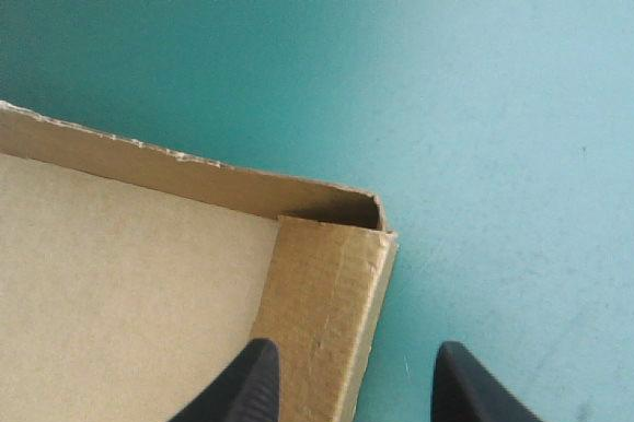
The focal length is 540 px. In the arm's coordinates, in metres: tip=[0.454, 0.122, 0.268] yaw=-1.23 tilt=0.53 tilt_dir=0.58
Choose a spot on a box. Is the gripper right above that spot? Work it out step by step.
Box: at (149, 257)
Going straight down, the gripper lands at: (394, 343)
Error right in the picture ~ -0.146 m
Error up in the picture ~ 0.046 m
Picture right, in the arm's axes = (cos(yaw), sin(yaw)) = (cos(-1.23), sin(-1.23)) = (0.334, -0.942)
Picture up, in the arm's axes = (-sin(yaw), cos(yaw)) = (0.942, 0.334)
Move = error right * picture right + error up * picture up = -0.146 * (0.334, -0.942) + 0.046 * (0.942, 0.334) = (-0.005, 0.153) m
Target = tip + move = (0.454, 0.122) + (-0.005, 0.153) = (0.449, 0.275) m
Length of the move = sqrt((-0.005)**2 + 0.153**2) = 0.153 m
Lined up (within 0.02 m)? 0.153 >= 0.02, so no
